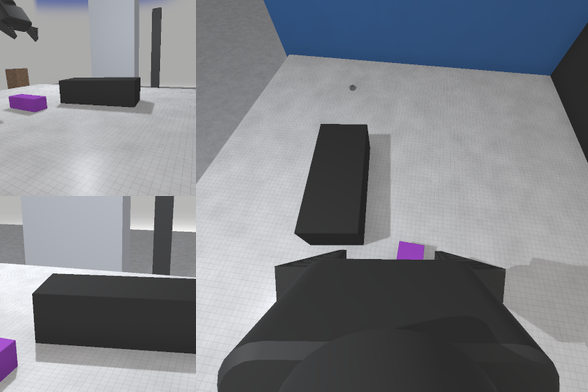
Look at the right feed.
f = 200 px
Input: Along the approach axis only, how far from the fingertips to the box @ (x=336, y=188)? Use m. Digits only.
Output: 0.187
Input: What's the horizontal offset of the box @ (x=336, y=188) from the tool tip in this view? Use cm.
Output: left: 9.7
